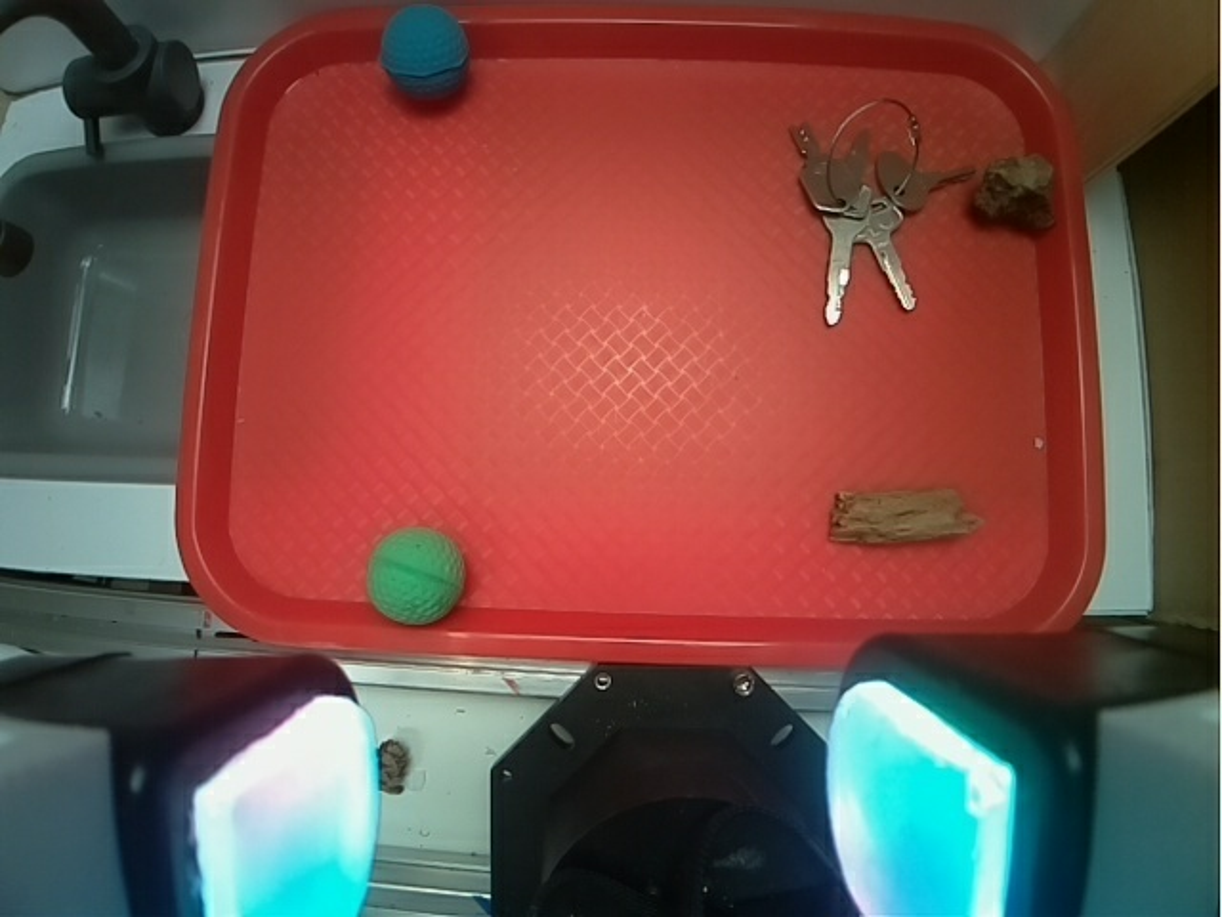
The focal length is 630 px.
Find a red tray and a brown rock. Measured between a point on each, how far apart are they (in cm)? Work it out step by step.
Red tray: pixel (573, 629), depth ≈ 27.4 cm
Brown rock: pixel (1014, 191), depth ≈ 26.5 cm
Gap in the image plane ≈ 27.5 cm
Depth gap = 27.4 − 26.5 = 0.9 cm
Straight-line distance = √(gap in the image plane² + depth gap²) = √(27.5² + 0.9²) = 27.5 cm
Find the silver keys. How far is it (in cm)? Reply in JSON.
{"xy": [863, 203], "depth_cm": 29.1}
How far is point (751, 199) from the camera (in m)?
0.297
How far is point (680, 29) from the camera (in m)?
0.296
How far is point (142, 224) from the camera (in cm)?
31.6
